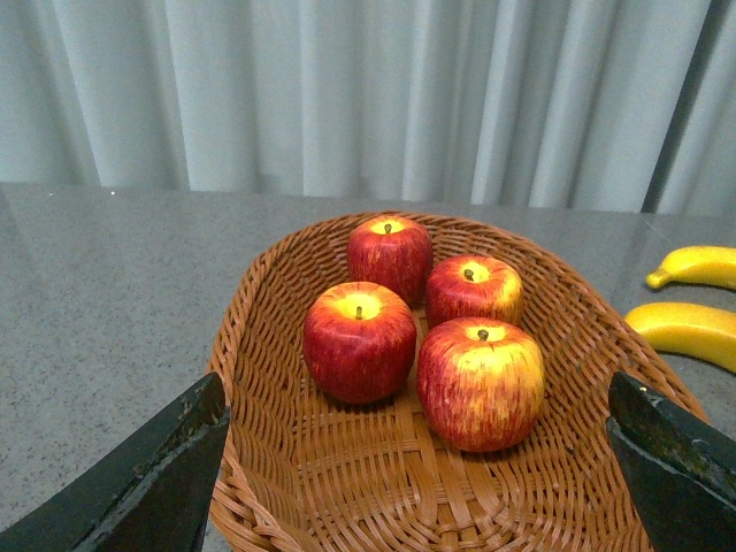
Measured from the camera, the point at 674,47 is 54.1 cm away.
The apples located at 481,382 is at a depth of 22.3 cm.
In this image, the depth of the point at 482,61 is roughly 58.8 cm.
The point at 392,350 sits 25.3 cm from the camera.
